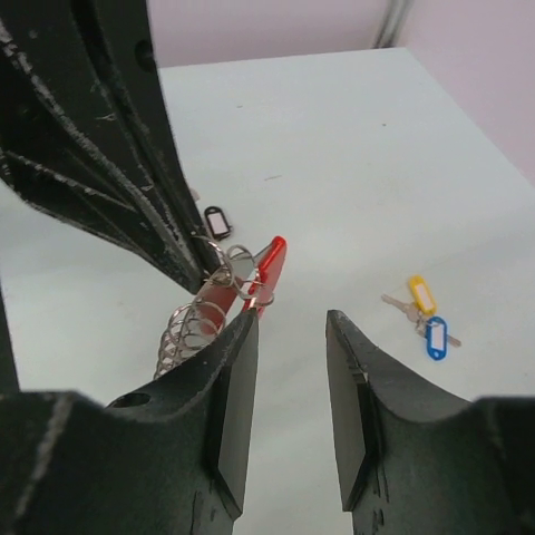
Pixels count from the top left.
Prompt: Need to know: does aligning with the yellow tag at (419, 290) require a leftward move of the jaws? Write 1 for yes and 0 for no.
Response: 0

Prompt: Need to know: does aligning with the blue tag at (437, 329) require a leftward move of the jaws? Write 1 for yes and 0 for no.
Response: 0

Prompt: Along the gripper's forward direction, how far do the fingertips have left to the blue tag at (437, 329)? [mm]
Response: 166 millimeters

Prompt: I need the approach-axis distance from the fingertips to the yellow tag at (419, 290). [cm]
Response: 21.3 centimeters

